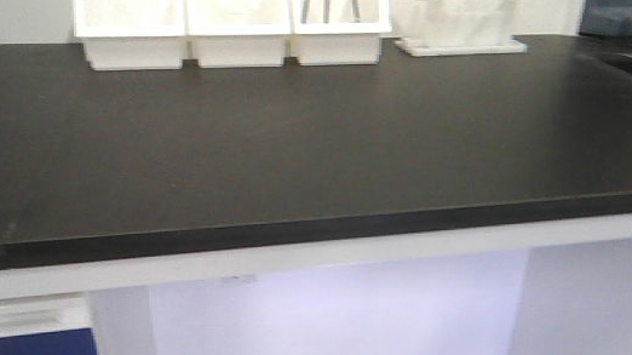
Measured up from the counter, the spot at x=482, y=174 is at 0.0 centimeters.
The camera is 24.0 centimeters above the counter.
